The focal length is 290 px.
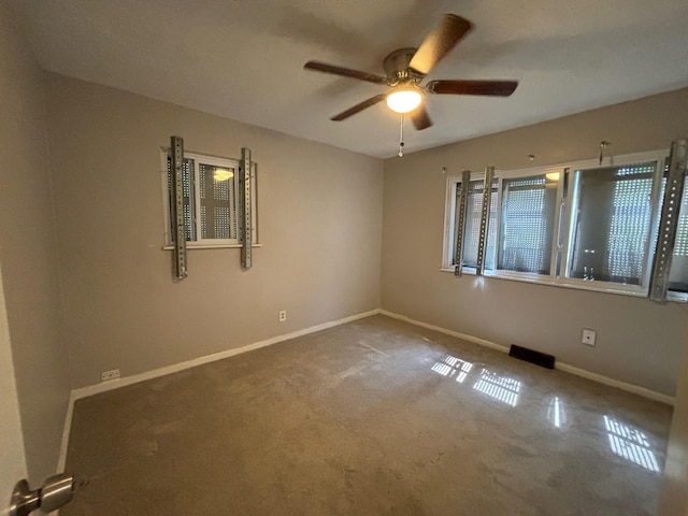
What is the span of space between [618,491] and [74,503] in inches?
105

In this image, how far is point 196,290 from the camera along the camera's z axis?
2.63 meters

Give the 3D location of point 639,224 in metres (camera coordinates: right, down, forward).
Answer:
(2.39, -0.27, 2.30)

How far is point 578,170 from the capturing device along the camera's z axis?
2553mm

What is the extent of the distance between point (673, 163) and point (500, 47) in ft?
5.39

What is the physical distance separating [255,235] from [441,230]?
2216 millimetres

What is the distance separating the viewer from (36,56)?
173 centimetres

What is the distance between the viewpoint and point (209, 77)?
1.97m

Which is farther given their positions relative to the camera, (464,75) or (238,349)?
(238,349)

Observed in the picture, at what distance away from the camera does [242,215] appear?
2.84 meters

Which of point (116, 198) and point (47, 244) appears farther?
point (116, 198)

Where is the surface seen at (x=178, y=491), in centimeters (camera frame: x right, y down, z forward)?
(-82, 116, 142)

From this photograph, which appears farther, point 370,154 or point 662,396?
point 370,154

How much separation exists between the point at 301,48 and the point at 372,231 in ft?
8.93

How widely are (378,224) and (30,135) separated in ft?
11.4

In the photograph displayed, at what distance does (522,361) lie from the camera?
284 centimetres

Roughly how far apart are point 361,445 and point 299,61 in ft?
7.88

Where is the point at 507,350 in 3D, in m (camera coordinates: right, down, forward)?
(1.74, 0.99, 3.03)

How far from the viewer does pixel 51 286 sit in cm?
172

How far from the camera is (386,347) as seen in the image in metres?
3.13

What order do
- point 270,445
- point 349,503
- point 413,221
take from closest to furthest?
point 349,503 < point 270,445 < point 413,221

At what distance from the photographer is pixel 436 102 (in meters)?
2.28

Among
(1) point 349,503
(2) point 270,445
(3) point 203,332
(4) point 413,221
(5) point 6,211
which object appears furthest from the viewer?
(4) point 413,221
